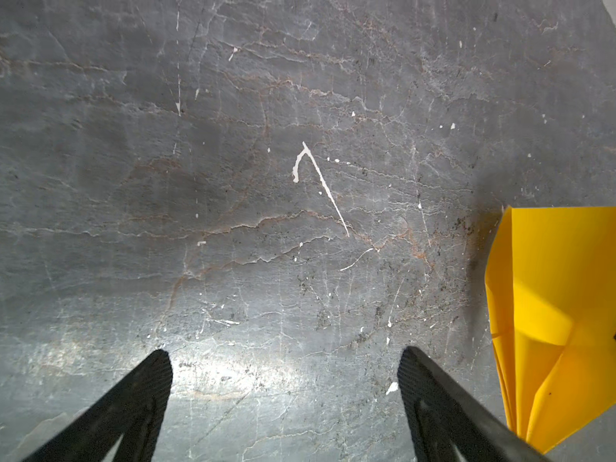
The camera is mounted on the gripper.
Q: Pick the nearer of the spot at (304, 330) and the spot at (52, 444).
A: spot at (52, 444)
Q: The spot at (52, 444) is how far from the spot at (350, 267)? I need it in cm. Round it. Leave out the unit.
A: 16
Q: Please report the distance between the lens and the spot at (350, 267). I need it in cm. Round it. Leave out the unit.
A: 19
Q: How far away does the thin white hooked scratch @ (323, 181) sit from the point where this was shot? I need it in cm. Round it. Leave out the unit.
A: 18
